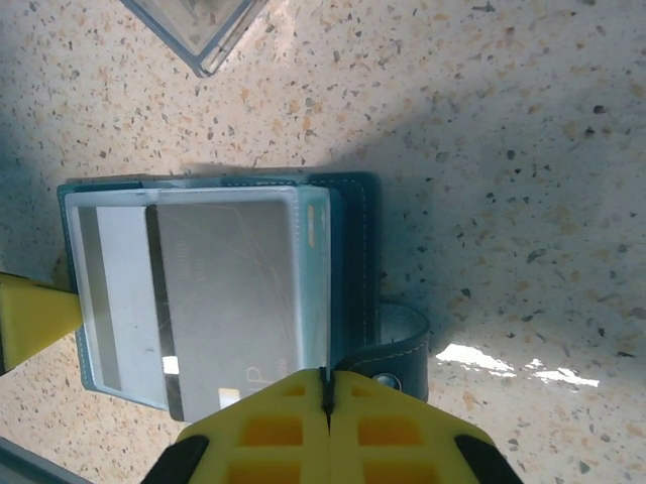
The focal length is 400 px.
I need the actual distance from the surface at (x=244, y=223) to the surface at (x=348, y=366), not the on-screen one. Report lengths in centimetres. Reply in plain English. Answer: Between the surface at (x=244, y=223) and the surface at (x=348, y=366), the distance is 5.9 centimetres.
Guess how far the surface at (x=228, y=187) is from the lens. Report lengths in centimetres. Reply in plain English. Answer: Looking through the camera, the surface at (x=228, y=187) is about 13.5 centimetres away.
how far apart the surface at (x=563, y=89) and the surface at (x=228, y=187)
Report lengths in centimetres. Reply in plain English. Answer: The straight-line distance between the surface at (x=563, y=89) and the surface at (x=228, y=187) is 10.1 centimetres.
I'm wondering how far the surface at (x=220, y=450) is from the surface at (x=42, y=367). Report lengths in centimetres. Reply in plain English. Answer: The actual distance between the surface at (x=42, y=367) and the surface at (x=220, y=450) is close to 23.5 centimetres.
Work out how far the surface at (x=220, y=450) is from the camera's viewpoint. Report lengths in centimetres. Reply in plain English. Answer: In camera coordinates, the surface at (x=220, y=450) has a depth of 6.0 centimetres.
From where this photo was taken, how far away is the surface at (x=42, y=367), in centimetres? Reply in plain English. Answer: The camera is separated from the surface at (x=42, y=367) by 23.4 centimetres.
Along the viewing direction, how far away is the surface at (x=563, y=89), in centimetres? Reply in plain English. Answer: Looking through the camera, the surface at (x=563, y=89) is about 9.6 centimetres away.
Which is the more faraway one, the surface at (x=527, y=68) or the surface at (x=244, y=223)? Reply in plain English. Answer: From the camera's viewpoint, the farther of the surface at (x=527, y=68) and the surface at (x=244, y=223) is the surface at (x=244, y=223).
